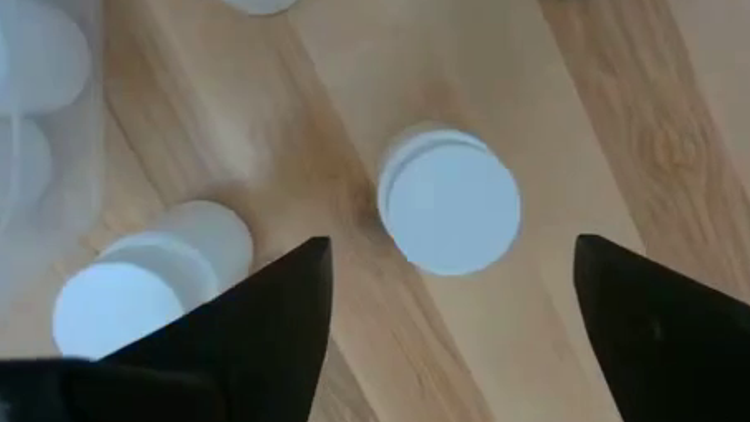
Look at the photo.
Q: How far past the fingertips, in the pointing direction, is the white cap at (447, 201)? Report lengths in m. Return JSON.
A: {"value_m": 0.034}
